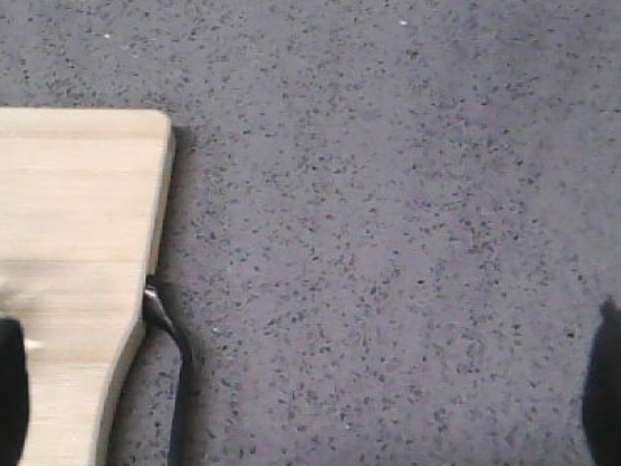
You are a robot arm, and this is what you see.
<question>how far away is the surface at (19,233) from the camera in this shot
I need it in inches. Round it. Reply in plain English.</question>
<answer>In this image, the depth of the surface at (19,233) is roughly 12 inches.</answer>
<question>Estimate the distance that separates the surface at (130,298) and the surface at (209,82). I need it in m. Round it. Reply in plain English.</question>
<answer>As the crow flies, the surface at (130,298) to the surface at (209,82) is 0.13 meters.</answer>
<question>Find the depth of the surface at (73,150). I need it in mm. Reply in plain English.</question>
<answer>In this image, the depth of the surface at (73,150) is roughly 322 millimeters.</answer>
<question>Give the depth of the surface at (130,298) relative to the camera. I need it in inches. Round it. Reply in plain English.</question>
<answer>Relative to the camera, the surface at (130,298) sits at a depth of 11 inches.</answer>
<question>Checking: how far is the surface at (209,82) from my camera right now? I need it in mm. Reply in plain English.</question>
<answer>Looking through the camera, the surface at (209,82) is about 368 millimeters away.</answer>
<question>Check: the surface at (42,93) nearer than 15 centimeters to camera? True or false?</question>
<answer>false</answer>
